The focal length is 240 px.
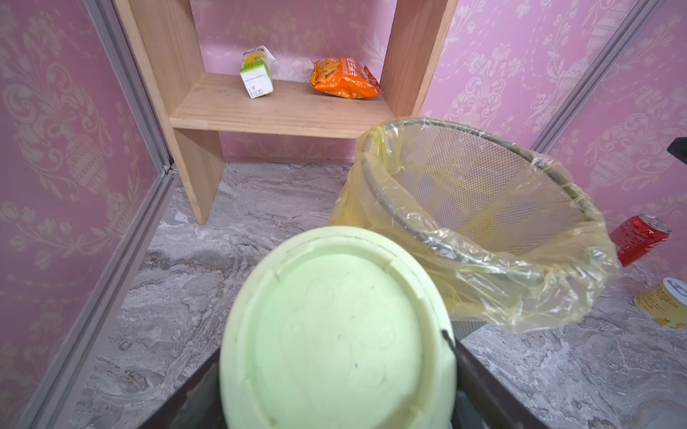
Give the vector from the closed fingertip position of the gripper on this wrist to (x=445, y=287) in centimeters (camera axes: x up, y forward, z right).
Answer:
(-0.2, 8.0, 7.6)

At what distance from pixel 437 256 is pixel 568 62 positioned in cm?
88.0

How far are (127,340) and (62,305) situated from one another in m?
0.131

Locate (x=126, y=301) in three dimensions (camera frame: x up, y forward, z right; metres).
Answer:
(-0.132, 0.374, -0.333)

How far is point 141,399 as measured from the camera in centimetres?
29.9

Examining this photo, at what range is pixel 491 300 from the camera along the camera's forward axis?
0.160 m

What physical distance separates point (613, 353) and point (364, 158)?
1.856 ft

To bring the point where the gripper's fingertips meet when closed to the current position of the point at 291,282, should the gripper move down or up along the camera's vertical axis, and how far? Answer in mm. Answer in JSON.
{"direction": "up", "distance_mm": 26}

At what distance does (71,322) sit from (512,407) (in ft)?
1.905

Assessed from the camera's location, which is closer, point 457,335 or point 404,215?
point 404,215

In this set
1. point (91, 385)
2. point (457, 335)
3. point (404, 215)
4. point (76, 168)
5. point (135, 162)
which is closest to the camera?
point (404, 215)

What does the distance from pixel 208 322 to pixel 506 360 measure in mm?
476

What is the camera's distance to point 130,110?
53.6cm

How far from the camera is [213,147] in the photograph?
1.784 feet

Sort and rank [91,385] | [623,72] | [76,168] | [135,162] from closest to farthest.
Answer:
[91,385]
[76,168]
[135,162]
[623,72]

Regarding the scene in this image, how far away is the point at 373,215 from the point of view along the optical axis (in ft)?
0.690

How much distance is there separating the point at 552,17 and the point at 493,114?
236mm

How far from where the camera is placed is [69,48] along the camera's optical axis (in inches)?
15.30

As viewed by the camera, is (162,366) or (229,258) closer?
(162,366)

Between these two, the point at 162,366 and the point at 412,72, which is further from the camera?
the point at 412,72

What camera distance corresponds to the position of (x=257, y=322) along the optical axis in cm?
8.1

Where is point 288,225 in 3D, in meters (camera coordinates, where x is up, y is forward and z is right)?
(-0.030, 0.526, -0.114)

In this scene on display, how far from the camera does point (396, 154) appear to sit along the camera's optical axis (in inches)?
12.53

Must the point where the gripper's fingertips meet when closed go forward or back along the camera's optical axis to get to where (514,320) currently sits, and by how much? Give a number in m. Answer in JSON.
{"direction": "forward", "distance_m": 0.062}

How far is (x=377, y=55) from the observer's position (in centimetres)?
58.9

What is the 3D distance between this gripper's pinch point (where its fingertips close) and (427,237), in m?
0.107

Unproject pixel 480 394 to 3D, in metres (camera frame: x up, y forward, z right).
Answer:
(-0.049, 0.068, 0.040)
